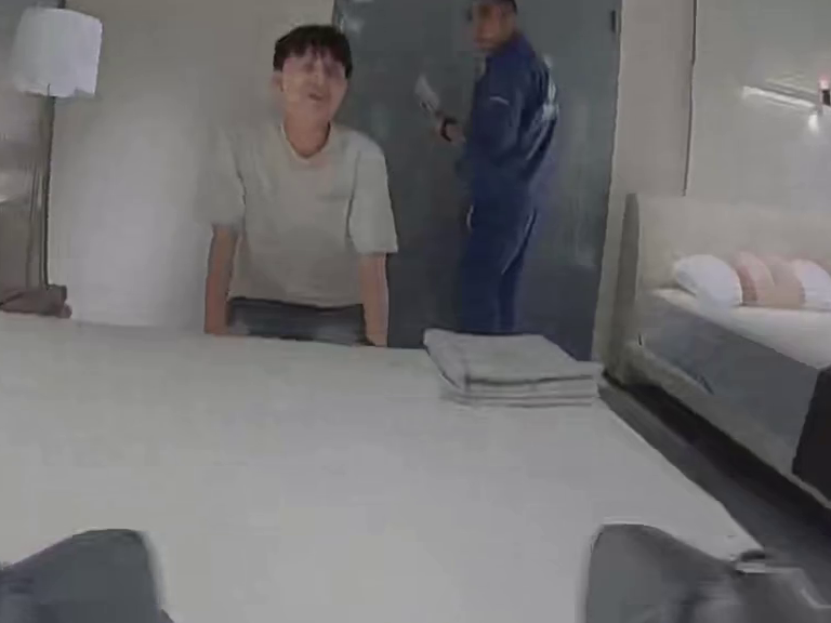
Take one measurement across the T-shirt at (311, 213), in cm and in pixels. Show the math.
True size ≈ 47.0 cm
Edge pixels: (203, 202), (394, 223)
Size in the image = √((394 − 203)² + (223 − 202)²) = 192 px
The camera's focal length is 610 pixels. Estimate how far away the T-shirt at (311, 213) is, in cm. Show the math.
Distance = focal length × true size ÷ size in the image = 610 × 47.0 ÷ 192 = 149.3 cm
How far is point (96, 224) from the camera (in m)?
2.733
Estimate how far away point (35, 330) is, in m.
1.191
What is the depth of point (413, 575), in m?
0.540
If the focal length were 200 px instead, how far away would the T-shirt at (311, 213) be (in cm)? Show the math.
Distance = focal length × true size ÷ size in the image = 200 × 47.0 ÷ 192 = 49.0 cm
